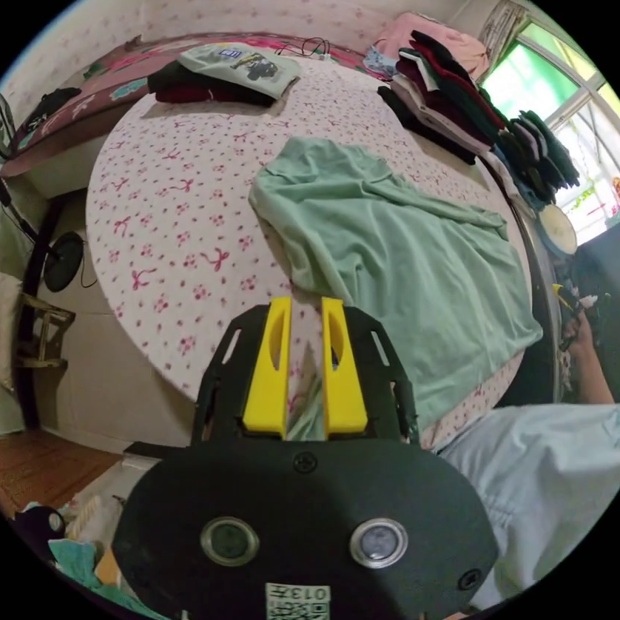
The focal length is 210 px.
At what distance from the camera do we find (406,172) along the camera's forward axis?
0.371 metres

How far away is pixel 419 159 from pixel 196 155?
0.518 m

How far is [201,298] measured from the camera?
0.690 feet

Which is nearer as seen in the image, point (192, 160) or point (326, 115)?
point (192, 160)

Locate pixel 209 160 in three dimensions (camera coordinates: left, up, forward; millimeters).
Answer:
(155, 229, 249)

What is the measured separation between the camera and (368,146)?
0.357 m

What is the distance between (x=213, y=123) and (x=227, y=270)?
12.52 inches

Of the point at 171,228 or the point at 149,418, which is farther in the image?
the point at 149,418

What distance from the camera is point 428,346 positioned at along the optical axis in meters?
0.261

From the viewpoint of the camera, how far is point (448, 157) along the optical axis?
48.3cm

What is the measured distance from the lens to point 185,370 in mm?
190

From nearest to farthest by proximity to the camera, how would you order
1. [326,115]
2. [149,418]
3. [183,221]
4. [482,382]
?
[183,221], [482,382], [326,115], [149,418]

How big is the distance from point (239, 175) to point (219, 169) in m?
0.035

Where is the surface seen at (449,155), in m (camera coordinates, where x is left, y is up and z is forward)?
(-0.480, 0.517, 0.492)

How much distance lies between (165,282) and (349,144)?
0.419 m

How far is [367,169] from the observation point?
0.326 meters

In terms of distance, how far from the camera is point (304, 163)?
0.897ft

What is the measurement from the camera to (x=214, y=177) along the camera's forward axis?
9.65 inches

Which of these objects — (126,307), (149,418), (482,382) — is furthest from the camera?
(149,418)

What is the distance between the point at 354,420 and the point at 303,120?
511mm

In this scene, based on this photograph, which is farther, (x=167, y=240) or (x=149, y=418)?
(x=149, y=418)

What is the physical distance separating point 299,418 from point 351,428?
17.0 cm

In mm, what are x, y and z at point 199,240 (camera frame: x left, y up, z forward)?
(134, 83, 222)
